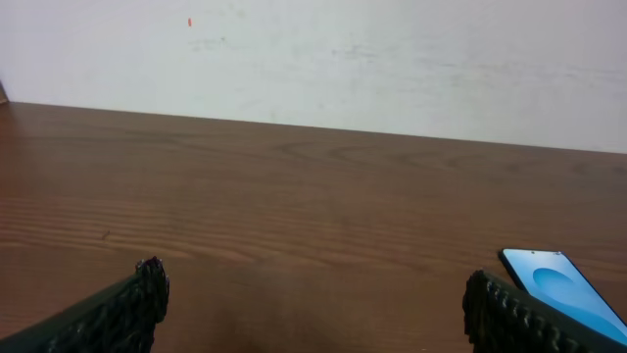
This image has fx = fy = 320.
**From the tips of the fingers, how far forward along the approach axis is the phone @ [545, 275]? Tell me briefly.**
In the gripper's forward direction, the gap from the tips to the phone @ [545, 275] measures 17.8cm.

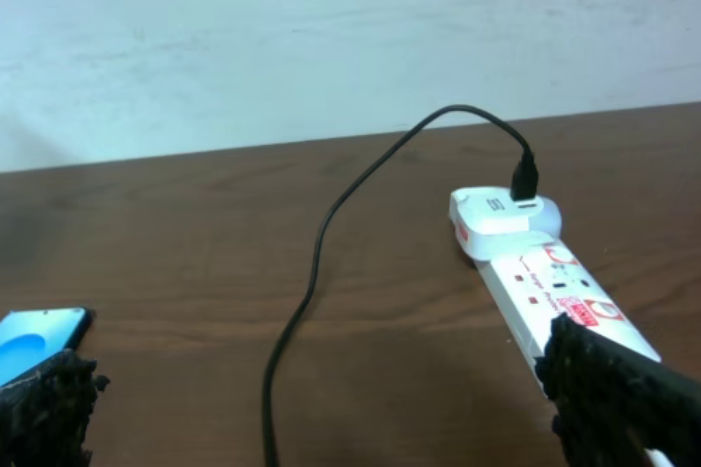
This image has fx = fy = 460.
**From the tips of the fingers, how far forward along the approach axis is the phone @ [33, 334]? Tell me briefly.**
In the gripper's forward direction, the gap from the tips to the phone @ [33, 334] measures 19.9cm.

